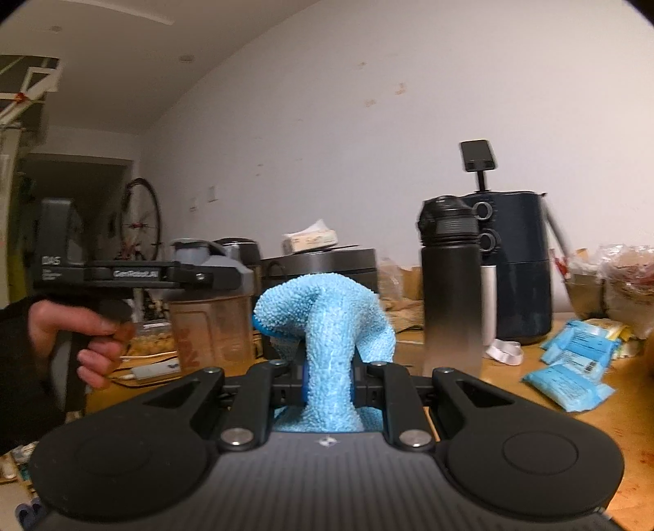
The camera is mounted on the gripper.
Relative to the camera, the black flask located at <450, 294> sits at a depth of 0.31m.
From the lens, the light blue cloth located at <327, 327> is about 0.11m away.
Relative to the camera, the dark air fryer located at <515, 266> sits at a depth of 0.47m.
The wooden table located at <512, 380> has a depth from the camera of 0.35m.
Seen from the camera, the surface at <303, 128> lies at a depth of 1.27m.
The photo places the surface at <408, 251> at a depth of 1.04m.
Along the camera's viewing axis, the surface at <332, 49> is 1.14m out.
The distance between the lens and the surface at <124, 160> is 2.28m.
